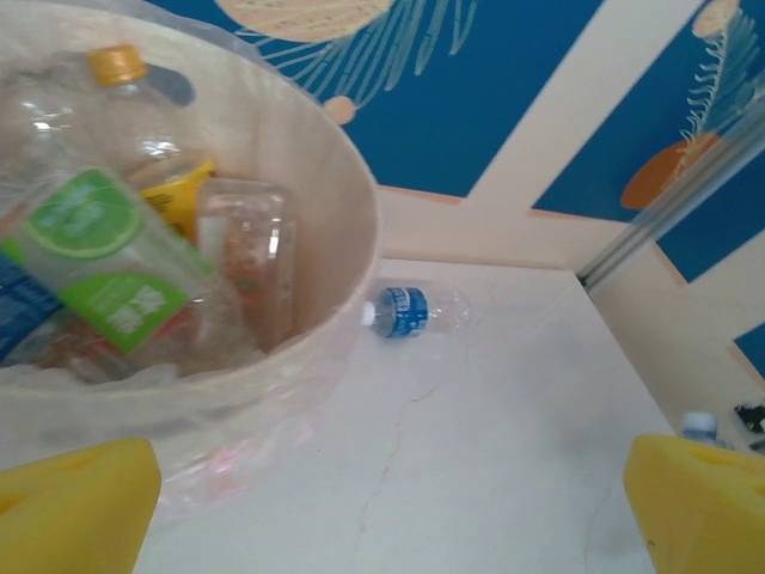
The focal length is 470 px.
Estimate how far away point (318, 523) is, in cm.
43.8
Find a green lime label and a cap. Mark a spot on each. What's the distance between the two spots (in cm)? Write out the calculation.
Green lime label: at (89, 220), depth ≈ 20.9 cm
Cap: at (117, 65), depth ≈ 28.7 cm
Gap across the image ≈ 11.2 cm
Depth gap = 28.7 - 20.9 = 7.8 cm
Straight-line distance = √(gap across the image² + depth gap²) = √(11.2² + 7.8²) = 13.6 cm
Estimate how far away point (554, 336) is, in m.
0.757
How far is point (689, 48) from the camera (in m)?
0.557
